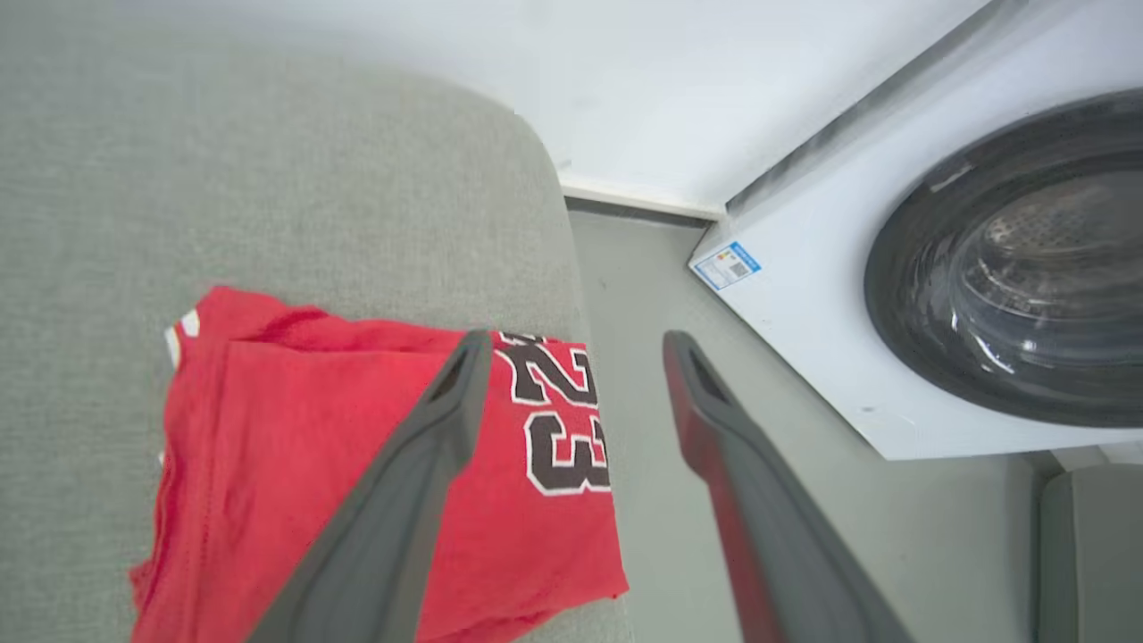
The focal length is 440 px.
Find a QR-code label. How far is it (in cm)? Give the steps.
Location: (728, 266)
Edges: (705, 279), (748, 255)
Size in the image = sqrt((748 - 705)^2 + (279 - 255)^2) = 49 px
Physical size: about 8.3 cm
Distance = focal length * physical size / size in the image = 440 * 8.3 / 49 = 74.5 cm
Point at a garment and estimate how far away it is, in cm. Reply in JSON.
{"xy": [299, 382], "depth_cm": 17.6}
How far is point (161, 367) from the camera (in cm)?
18.0
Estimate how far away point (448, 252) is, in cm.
26.6
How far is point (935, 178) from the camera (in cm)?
46.9
